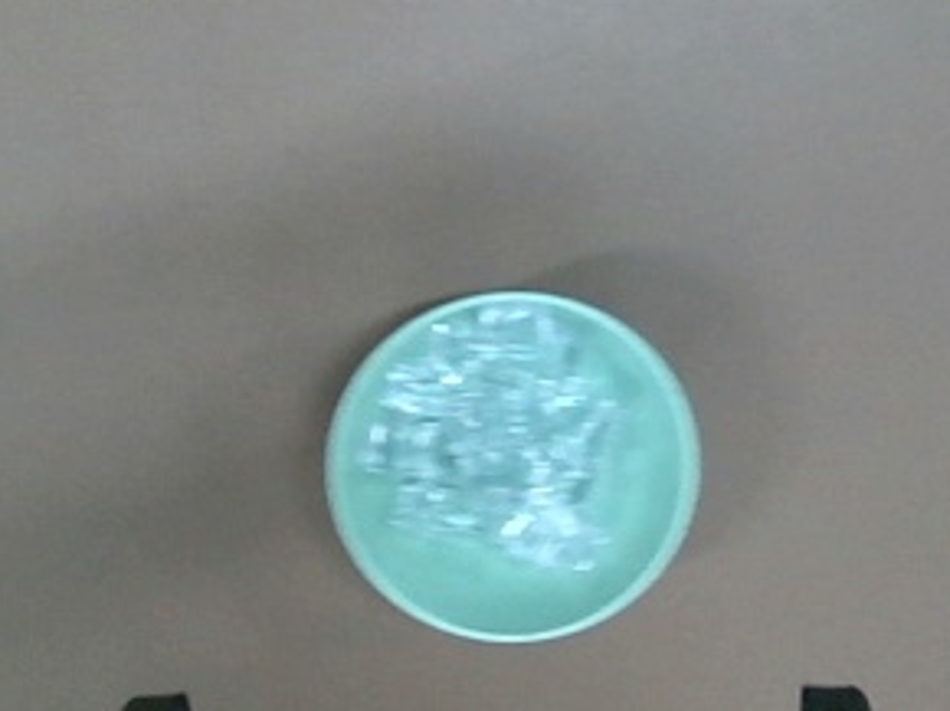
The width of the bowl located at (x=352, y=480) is 14 centimeters.
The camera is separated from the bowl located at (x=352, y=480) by 47 centimeters.
